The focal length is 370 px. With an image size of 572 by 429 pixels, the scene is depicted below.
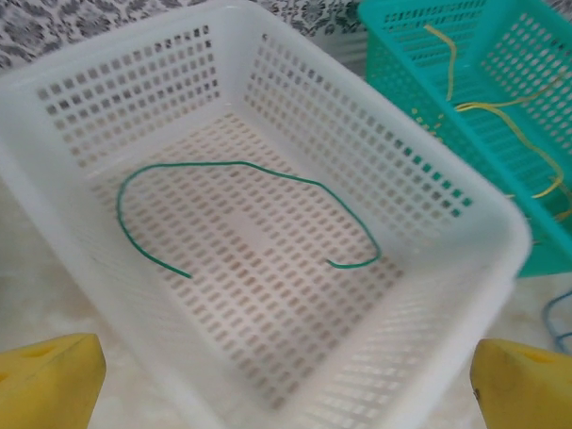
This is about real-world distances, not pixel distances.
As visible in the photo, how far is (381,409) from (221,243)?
19.1 cm

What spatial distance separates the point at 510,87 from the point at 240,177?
39.6cm

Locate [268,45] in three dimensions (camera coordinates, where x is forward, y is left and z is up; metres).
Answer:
(0.360, 0.017, 0.163)

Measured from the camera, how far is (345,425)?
0.688ft

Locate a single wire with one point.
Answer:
(235, 163)

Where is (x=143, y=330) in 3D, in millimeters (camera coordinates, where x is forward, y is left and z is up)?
(194, 75, -61)

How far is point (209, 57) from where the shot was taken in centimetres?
37.1

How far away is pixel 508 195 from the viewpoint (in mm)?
295

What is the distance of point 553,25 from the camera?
449 millimetres

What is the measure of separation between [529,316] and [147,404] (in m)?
0.349

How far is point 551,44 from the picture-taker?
45.3 cm

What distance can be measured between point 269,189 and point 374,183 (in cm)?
10.2

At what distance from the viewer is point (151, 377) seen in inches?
7.19

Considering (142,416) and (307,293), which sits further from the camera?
(307,293)

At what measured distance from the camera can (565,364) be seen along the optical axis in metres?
0.076

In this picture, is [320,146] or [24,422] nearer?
[24,422]

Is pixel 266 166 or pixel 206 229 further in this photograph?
pixel 266 166

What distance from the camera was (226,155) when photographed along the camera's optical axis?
0.385 meters
